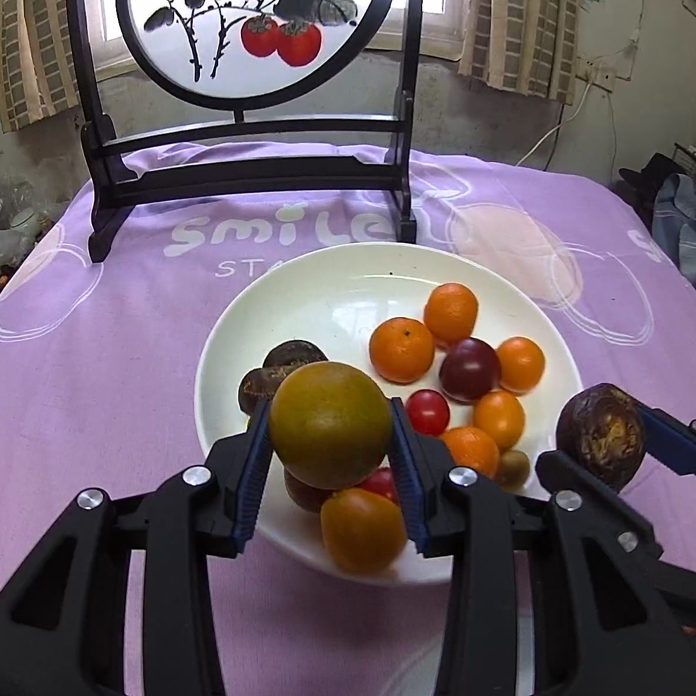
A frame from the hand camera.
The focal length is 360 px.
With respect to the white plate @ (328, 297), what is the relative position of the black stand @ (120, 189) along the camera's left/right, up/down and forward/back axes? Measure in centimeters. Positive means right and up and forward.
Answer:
-25.2, 14.0, 7.6
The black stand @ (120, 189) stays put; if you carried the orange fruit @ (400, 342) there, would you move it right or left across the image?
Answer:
left
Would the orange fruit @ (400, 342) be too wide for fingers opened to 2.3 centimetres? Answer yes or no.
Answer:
yes
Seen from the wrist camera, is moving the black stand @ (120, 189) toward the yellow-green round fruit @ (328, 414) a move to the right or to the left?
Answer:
right
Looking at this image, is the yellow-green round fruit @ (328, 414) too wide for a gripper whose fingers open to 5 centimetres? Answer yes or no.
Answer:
no
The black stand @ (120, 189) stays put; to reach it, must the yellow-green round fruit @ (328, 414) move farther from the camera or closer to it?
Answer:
farther
